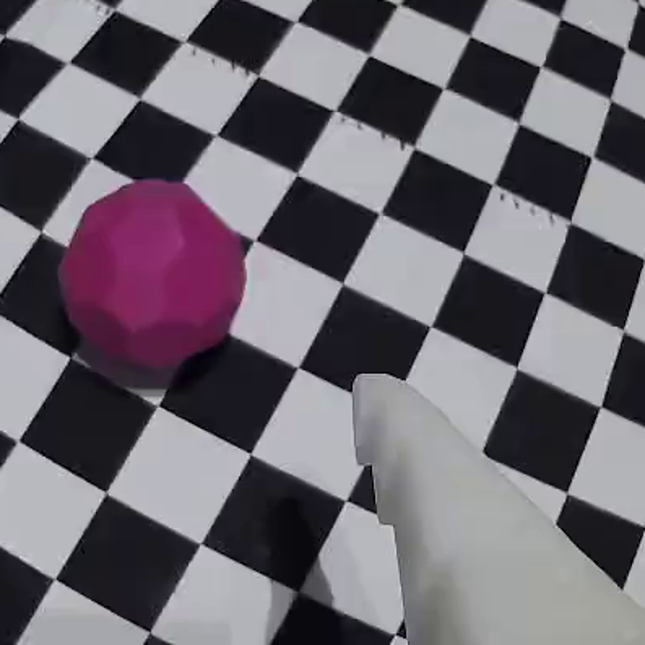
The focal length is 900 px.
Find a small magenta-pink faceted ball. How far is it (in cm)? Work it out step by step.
Location: (151, 272)
Edges: (87, 210), (215, 343)
Span in the image = sqrt((215 - 87)**2 + (343 - 210)**2) = 185 px
Physical span ~ 3.3 cm
Depth = focal length * physical span / span in the image = 900 * 3.3 / 185 = 16.1 cm
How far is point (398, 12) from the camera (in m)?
0.220
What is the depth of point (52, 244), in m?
0.181
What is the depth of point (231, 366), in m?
0.173
